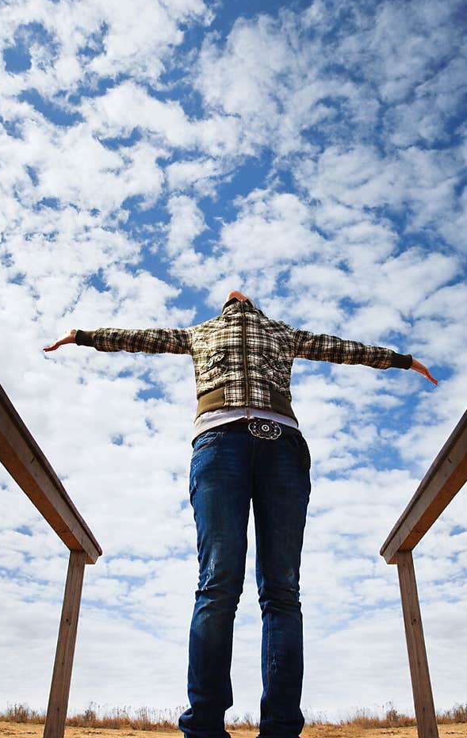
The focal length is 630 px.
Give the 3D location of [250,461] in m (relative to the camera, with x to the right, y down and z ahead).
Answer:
(0.06, 0.35, 2.35)

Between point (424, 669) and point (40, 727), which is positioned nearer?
point (424, 669)

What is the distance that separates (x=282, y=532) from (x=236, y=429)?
418mm

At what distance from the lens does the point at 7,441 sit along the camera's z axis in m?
2.16

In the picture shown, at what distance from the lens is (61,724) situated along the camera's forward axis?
2.71 metres

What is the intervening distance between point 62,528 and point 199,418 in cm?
89

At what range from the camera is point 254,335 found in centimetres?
267

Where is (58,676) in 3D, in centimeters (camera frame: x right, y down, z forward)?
(-78, 137, 276)

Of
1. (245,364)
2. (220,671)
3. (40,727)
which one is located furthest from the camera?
(40,727)

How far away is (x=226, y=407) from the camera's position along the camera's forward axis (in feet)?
8.01

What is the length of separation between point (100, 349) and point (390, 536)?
170 centimetres

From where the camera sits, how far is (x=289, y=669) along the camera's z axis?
212cm

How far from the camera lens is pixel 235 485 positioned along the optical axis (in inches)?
90.0

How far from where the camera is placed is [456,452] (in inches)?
89.6

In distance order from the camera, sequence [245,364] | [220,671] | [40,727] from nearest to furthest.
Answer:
[220,671] → [245,364] → [40,727]

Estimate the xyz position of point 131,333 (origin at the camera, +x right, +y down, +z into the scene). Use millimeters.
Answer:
(-454, -154, 2799)

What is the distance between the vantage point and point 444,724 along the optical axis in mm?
7079

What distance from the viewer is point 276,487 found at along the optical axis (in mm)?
2330

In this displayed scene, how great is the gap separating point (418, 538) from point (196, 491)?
47.4 inches

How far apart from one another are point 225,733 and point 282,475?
0.90 meters

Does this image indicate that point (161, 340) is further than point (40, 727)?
No

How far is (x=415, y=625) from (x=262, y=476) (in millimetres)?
1190

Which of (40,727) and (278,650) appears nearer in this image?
(278,650)
